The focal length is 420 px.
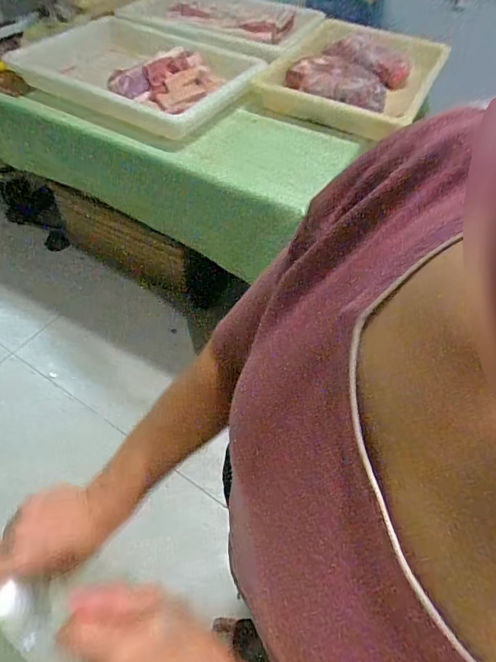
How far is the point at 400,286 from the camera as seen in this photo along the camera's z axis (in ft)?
0.628

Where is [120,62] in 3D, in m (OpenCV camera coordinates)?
(-0.457, -0.962, 1.515)

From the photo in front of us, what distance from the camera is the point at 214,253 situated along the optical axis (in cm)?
111.6

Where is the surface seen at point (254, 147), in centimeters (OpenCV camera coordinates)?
(1.6, -44.8, 103.4)

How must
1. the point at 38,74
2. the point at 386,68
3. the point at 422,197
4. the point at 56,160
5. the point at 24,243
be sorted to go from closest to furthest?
the point at 422,197 → the point at 38,74 → the point at 56,160 → the point at 386,68 → the point at 24,243

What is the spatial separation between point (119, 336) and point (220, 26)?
1.065 meters

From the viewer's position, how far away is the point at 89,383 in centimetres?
148.8

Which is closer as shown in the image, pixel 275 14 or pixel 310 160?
pixel 310 160

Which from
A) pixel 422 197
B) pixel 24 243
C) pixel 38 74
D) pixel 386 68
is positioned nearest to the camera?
pixel 422 197

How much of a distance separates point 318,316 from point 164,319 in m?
1.310

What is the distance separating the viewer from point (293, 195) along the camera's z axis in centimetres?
92.3

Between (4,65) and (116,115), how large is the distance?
12.62 inches

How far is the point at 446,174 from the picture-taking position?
20.8 cm

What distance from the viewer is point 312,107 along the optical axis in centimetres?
104.5

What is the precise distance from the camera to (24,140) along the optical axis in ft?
3.771

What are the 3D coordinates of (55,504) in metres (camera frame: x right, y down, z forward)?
(-0.176, 0.158, 0.385)

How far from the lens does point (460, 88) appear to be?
116.9 cm

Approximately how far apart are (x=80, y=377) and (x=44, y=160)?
69.7 centimetres

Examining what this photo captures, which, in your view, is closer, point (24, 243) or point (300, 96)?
point (300, 96)

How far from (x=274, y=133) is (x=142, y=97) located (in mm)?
336

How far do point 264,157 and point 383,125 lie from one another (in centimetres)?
31.2

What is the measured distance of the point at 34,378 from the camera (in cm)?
140.7
